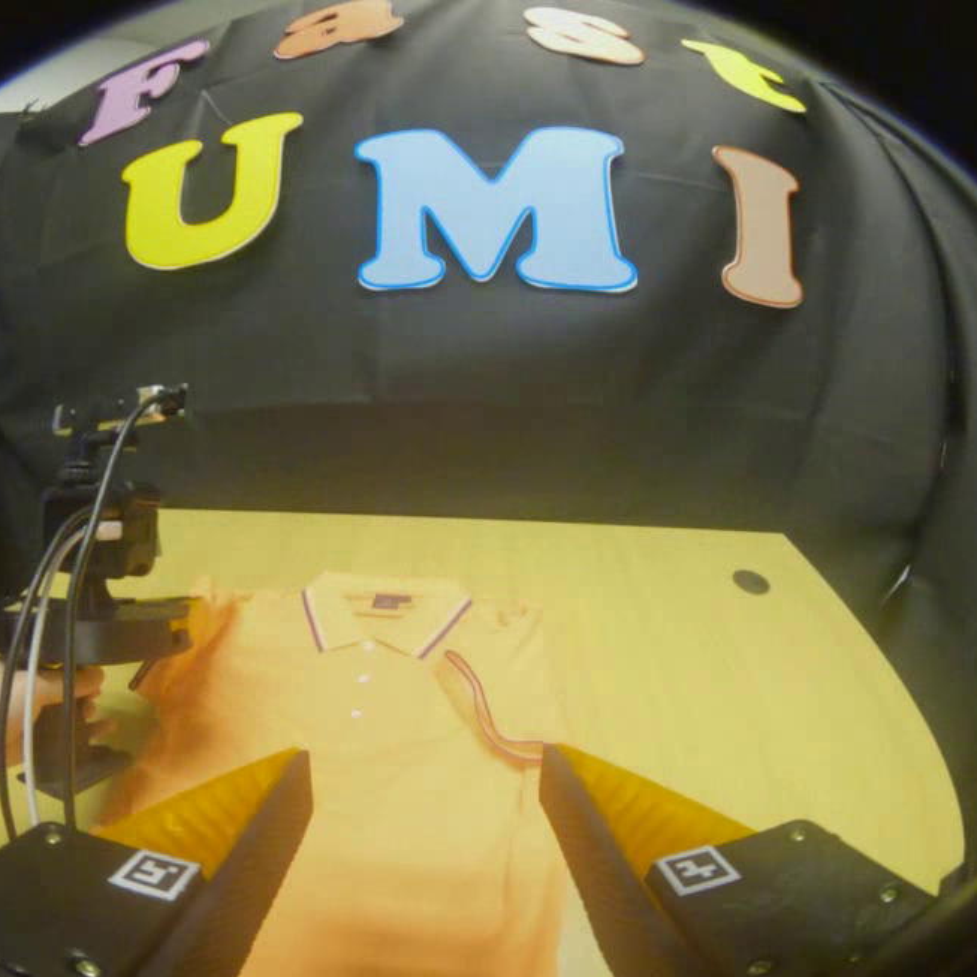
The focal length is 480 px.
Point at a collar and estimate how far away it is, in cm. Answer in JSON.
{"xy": [400, 611], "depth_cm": 49.5}
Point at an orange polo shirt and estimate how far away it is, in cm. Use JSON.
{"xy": [380, 671], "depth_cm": 42.2}
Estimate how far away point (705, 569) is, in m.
0.556
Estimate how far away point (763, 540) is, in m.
0.612
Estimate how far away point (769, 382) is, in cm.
51.9
